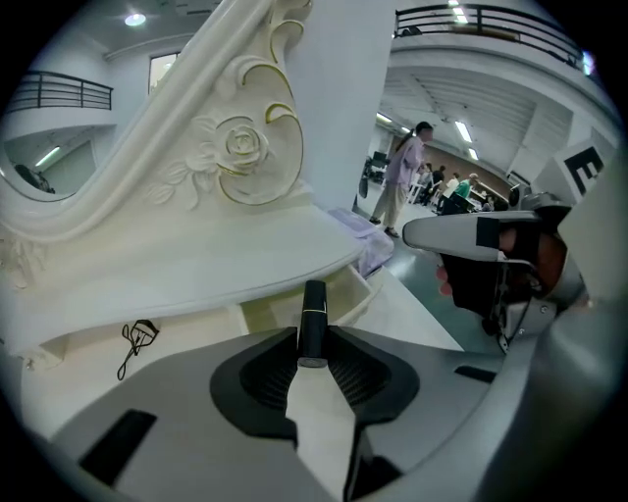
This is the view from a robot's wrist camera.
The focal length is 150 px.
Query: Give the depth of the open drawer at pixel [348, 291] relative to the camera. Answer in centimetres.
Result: 19.8 centimetres
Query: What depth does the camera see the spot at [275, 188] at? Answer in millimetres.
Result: 201 millimetres
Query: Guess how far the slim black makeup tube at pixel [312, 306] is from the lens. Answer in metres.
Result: 0.115 metres
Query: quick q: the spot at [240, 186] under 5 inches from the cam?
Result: no
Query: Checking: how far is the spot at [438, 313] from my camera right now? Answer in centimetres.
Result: 124.4 centimetres
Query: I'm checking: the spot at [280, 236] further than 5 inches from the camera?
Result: yes
